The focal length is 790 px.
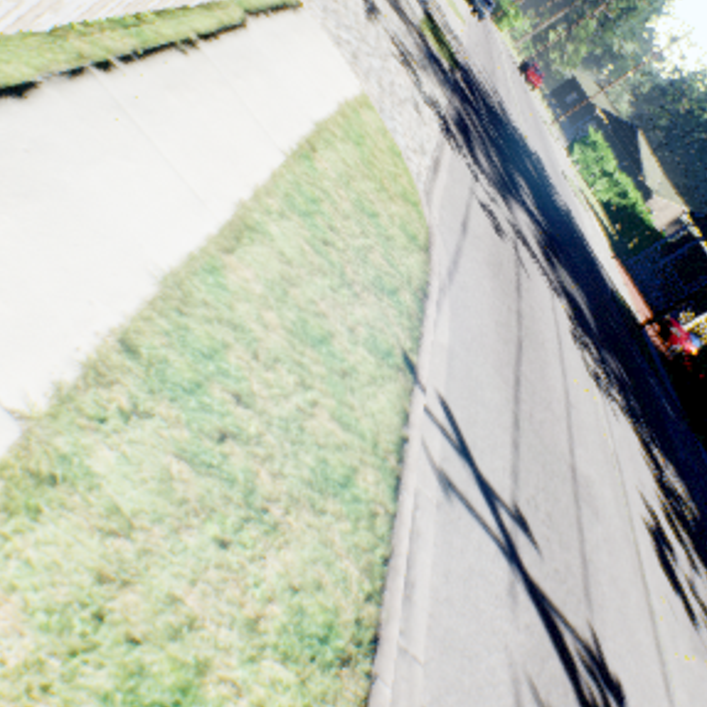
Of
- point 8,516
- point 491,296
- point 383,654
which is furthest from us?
point 491,296

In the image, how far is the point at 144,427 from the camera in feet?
11.7

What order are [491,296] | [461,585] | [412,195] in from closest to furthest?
[461,585]
[412,195]
[491,296]

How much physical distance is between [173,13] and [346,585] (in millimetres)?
4573

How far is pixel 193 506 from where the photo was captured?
3.59 m

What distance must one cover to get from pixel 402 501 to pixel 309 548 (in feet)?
3.85

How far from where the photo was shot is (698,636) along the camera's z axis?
33.6 ft

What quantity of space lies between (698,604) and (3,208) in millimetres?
10754

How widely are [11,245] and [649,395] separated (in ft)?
59.1

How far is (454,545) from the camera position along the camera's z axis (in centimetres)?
574

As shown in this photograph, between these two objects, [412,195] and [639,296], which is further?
[639,296]

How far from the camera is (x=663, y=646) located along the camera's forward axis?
8672 mm

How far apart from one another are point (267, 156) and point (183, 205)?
164 centimetres

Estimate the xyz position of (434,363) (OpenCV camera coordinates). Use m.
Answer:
(0.79, 0.05, 7.35)

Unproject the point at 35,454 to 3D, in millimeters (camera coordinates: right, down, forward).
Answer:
(-1066, 313, 3064)

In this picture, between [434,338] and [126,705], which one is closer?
[126,705]

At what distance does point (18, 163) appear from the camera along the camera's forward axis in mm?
3753

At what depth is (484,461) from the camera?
7.07 meters

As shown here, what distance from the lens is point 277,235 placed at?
5.62 metres

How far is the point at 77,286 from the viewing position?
367 centimetres

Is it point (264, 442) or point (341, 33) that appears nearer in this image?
point (264, 442)

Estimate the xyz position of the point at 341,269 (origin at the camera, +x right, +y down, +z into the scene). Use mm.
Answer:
(-61, -691, 6281)

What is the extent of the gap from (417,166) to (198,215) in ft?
21.5
